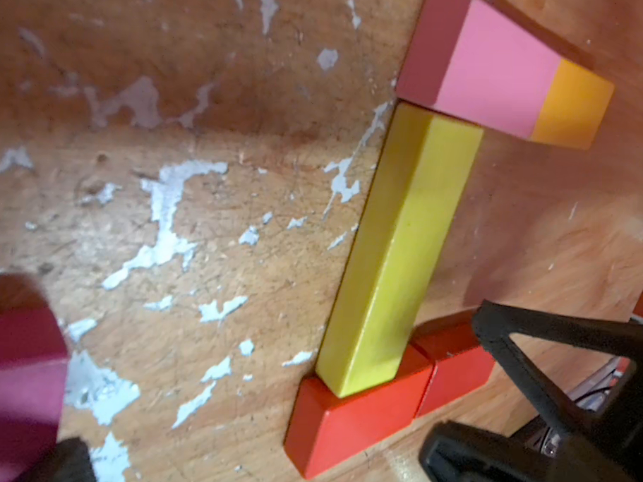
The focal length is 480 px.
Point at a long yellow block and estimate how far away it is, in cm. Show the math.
Position in the image: (428, 154)
Edge pixels: (342, 397), (441, 114)
Span in pixels = √((441 - 342)² + (397 - 114)²) = 300 px
True span ≈ 8.8 cm
Depth = focal length · true span / span in pixels = 480 · 8.8 / 300 = 14.1 cm
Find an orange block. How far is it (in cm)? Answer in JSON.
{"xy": [339, 427], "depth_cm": 15.9}
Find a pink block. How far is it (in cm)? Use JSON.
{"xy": [480, 71], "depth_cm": 13.3}
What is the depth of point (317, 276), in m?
0.145
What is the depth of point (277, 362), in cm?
14.8
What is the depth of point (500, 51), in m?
0.135
